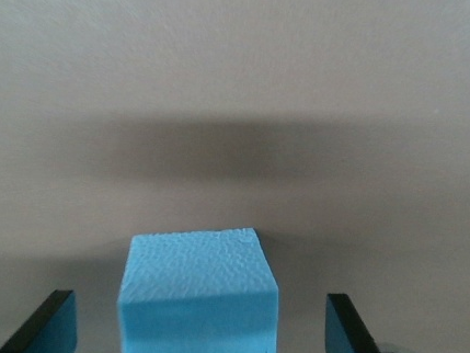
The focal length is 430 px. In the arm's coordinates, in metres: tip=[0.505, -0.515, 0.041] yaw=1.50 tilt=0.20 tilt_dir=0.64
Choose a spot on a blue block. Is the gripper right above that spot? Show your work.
Blue block: pixel (196, 312)
Where the gripper would land: (202, 301)
Offset right in the image ≈ -0.002 m
Offset up in the image ≈ 0.001 m
Image right, in the arm's axes = (cos(yaw), sin(yaw)) = (cos(1.50), sin(1.50)) = (0.071, 0.997)
Image up, in the arm's axes = (-sin(yaw), cos(yaw)) = (-0.997, 0.071)
Move = offset right × image right + offset up × image up = -0.002 × (0.071, 0.997) + 0.001 × (-0.997, 0.071) = (-0.001, -0.002) m
Goal = tip + move = (0.505, -0.515) + (-0.001, -0.002) = (0.504, -0.517) m
Length of the move = √((-0.001)² + (-0.002)²) = 0.002 m
Lined up (within 0.02 m)? 0.002 < 0.02, so yes
